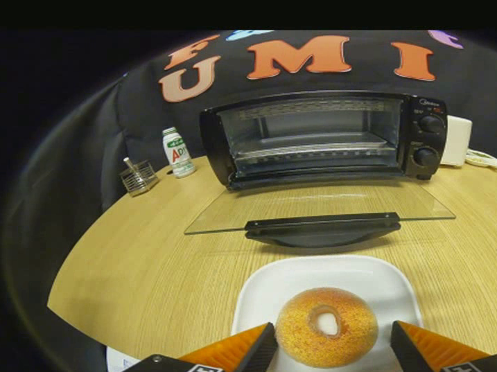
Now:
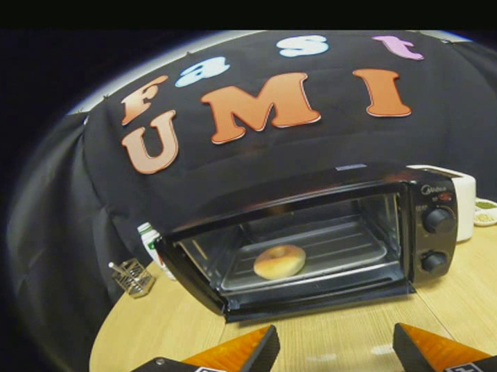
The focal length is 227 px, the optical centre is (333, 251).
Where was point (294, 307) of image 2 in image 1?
[296, 175]
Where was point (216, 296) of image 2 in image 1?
[230, 162]
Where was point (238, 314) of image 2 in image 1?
[243, 180]
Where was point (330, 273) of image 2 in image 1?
[336, 151]
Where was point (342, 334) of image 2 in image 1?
[337, 202]
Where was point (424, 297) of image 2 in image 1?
[414, 189]
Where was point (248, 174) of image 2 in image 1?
hidden
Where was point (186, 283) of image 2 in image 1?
[210, 148]
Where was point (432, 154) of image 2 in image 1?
hidden
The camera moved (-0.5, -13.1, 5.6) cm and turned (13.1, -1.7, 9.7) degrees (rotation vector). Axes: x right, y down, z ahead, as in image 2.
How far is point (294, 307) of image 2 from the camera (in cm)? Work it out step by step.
Match in image 1: (296, 175)
Lens distortion: too large to triangulate
Depth by eye ~ 30.2 cm
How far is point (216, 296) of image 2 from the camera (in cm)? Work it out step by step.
Match in image 1: (230, 162)
Lens distortion: too large to triangulate
Depth by eye ~ 29.1 cm
